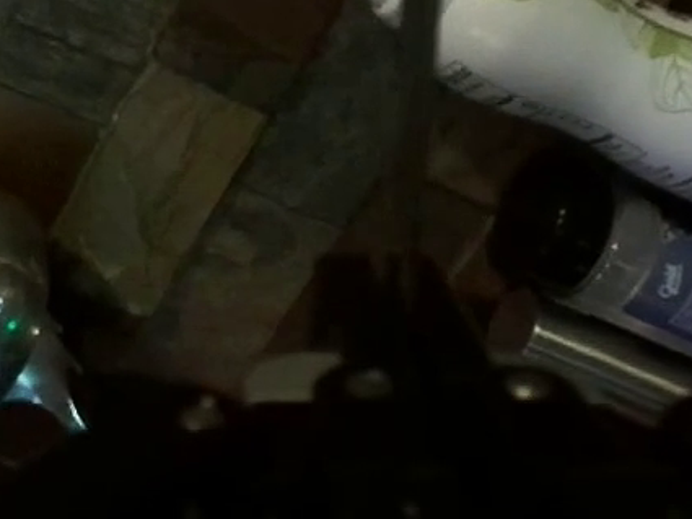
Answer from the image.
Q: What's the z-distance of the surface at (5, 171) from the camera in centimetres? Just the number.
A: 42.1
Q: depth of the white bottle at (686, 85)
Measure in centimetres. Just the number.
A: 37.3
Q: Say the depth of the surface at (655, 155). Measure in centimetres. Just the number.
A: 38.5
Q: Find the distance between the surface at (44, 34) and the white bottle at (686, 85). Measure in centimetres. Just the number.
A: 20.3
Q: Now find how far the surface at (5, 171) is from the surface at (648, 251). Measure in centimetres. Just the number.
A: 22.4
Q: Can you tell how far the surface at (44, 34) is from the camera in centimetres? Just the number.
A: 39.3
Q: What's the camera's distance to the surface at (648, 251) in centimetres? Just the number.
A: 41.8
